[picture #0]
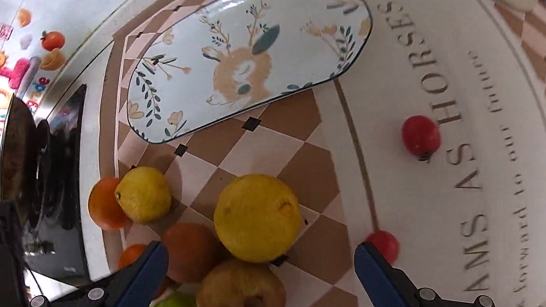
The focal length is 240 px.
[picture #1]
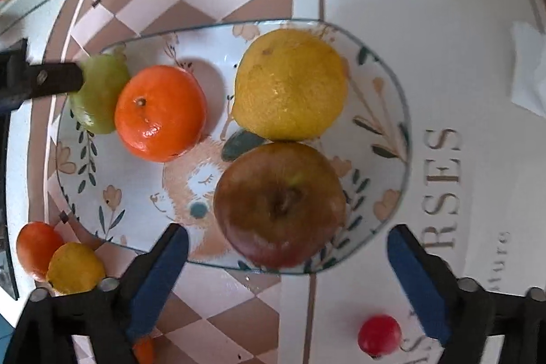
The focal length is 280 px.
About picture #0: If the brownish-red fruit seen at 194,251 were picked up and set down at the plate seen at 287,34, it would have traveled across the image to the right.
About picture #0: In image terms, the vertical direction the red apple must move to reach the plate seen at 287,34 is up.
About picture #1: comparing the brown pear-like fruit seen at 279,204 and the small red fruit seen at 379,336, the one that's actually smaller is the small red fruit.
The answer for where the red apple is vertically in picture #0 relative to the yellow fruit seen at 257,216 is down.
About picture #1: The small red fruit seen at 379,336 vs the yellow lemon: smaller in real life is the small red fruit.
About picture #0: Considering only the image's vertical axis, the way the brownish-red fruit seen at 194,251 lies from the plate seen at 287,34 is down.
